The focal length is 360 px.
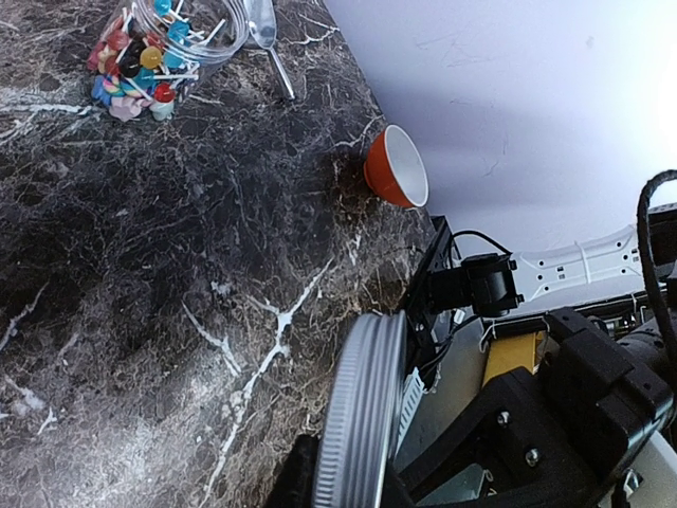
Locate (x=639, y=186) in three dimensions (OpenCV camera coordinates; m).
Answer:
(0.593, -0.131, 0.510)

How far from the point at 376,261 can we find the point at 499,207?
0.36 m

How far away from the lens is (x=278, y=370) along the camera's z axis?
29.6 centimetres

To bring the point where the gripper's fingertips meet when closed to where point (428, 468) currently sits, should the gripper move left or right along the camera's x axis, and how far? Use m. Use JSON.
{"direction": "right", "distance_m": 0.035}

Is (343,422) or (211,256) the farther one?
(211,256)

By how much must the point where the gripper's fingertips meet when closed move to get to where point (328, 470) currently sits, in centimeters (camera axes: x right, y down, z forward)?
(-0.3, -1.6, -3.5)

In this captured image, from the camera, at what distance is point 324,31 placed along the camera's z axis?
504 millimetres

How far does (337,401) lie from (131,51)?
0.23 metres

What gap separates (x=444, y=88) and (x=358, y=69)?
0.16 meters

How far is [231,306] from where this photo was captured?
27.4cm

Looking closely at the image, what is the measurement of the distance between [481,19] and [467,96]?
0.483 feet

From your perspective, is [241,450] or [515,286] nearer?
[241,450]

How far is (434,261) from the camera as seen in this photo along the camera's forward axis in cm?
59.0

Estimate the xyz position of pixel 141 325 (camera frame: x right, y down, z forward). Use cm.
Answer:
(-12.3, 4.5, 21.2)

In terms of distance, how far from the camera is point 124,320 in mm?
204

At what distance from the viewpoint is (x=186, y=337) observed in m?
0.24

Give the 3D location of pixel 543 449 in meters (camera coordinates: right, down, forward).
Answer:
(0.076, 0.069, 0.101)

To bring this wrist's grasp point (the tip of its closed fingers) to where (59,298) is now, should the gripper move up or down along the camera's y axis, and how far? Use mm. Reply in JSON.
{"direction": "up", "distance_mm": 28}

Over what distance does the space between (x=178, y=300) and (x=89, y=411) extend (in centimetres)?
9.9

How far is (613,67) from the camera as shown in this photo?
0.43 m

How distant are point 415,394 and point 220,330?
31.4cm

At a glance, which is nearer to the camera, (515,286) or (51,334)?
(51,334)

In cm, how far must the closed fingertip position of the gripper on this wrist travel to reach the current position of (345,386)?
4.0

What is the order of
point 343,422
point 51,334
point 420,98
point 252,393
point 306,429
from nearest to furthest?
point 343,422, point 51,334, point 252,393, point 306,429, point 420,98

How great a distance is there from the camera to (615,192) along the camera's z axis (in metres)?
0.54

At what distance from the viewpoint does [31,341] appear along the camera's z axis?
153mm

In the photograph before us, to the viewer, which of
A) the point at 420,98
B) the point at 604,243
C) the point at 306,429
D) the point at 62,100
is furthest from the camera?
the point at 420,98
